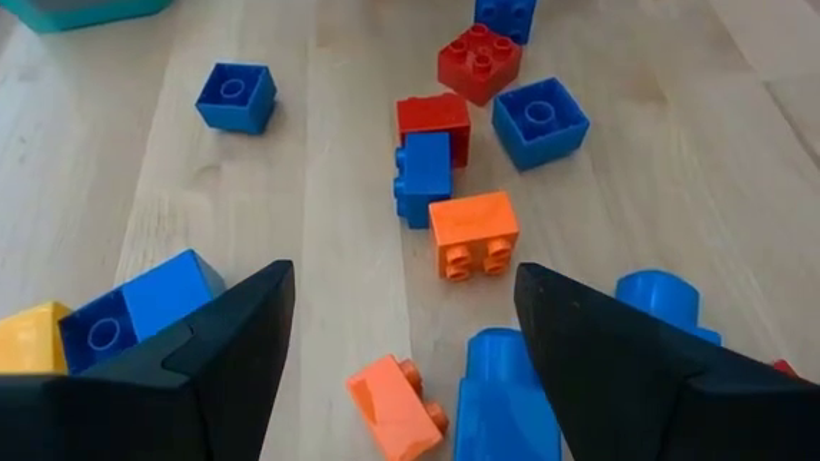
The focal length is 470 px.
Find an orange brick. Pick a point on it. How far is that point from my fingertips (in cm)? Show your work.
Where the fingertips would meet: pixel (408, 289), depth ≈ 11.0 cm
Orange brick: pixel (472, 234), depth ≈ 17.7 cm
Forward = object depth - fingertip depth = 17.7 - 11.0 = 6.7 cm
Right of the fingertips ≈ 3.1 cm
Down from the fingertips ≈ -0.9 cm
Distance = sqrt(forward^2 + right^2 + down^2) = sqrt(6.7^2 + 3.1^2 + (-0.9)^2) = 7.4 cm
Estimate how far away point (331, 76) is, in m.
0.274
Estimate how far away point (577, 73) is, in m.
0.250
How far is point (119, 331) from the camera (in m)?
0.187
